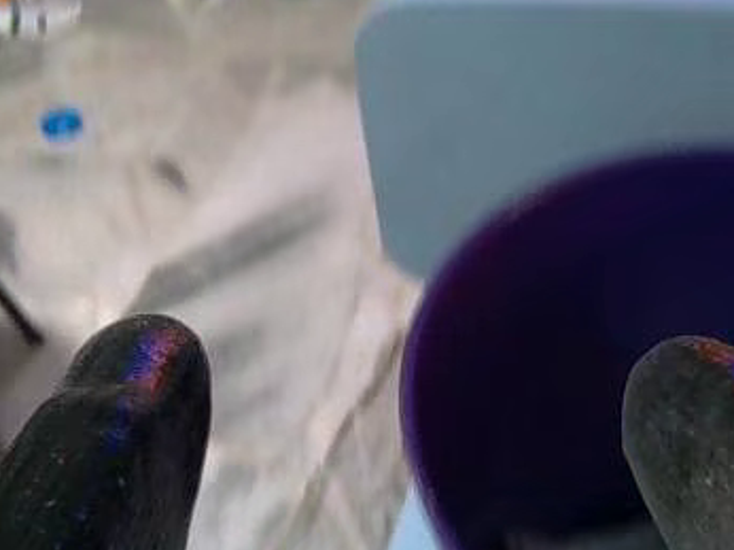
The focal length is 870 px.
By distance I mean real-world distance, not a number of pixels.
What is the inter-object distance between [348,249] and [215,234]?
20.9 cm

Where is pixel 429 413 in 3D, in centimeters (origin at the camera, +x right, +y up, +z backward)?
(2.5, -5.6, -35.3)

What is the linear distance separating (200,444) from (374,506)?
891mm

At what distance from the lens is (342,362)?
1100 millimetres

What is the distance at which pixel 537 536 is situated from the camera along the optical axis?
55.7cm

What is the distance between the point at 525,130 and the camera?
1.545 ft

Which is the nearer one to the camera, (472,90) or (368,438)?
(472,90)

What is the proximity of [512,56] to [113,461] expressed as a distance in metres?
0.41

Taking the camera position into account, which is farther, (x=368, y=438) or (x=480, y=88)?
(x=368, y=438)

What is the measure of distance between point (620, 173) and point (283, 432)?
0.71m

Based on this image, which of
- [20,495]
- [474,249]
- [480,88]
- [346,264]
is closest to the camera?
[20,495]

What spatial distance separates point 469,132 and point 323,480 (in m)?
0.60

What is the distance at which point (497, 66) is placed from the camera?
455 millimetres

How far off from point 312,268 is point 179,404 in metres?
1.13

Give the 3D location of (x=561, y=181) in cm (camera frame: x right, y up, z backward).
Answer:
(8.8, 4.3, -39.4)

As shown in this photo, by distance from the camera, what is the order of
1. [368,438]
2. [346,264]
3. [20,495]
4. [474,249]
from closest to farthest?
[20,495], [474,249], [368,438], [346,264]

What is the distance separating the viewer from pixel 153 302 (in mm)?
1203

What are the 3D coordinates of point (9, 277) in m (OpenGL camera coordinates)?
(-0.530, -0.002, -1.270)

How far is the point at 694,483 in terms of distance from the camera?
0.278ft

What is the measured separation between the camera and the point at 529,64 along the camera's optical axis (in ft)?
1.47

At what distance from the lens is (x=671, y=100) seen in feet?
1.43

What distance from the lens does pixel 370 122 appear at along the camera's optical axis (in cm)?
49.6

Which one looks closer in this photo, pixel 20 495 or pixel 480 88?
pixel 20 495
